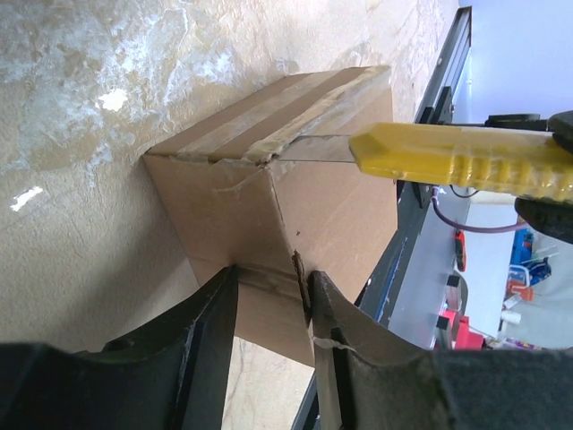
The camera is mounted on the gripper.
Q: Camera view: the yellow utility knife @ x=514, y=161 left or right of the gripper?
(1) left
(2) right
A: (2)
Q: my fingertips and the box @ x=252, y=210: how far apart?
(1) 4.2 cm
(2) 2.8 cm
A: (1)
